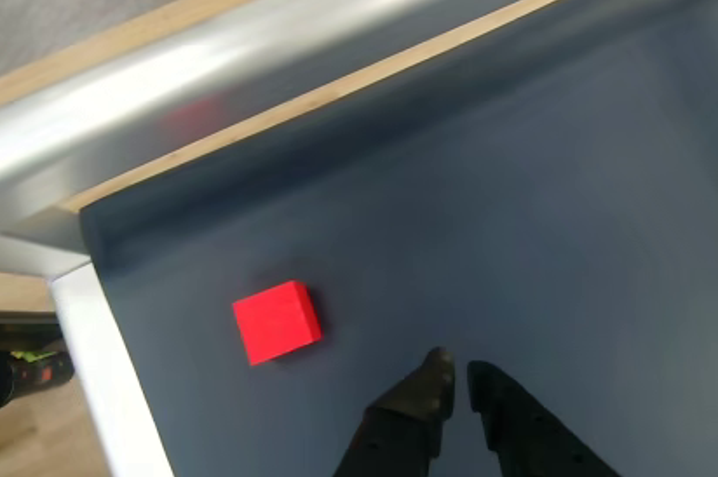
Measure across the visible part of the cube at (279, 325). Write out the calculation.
Real span ≈ 3.2 cm
Opposite edges: (266, 289), (290, 354)
Span in the image = √((290 − 266)² + (354 − 289)²) = 69 px
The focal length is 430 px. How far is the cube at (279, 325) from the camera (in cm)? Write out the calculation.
Depth = focal length × real span / span in the image = 430 × 3.2 / 69 = 19.9 cm
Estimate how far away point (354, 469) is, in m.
0.080
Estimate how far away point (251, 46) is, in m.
0.150
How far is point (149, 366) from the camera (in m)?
0.219
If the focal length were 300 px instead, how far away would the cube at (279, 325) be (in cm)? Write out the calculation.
Depth = focal length × real span / span in the image = 300 × 3.2 / 69 = 13.9 cm
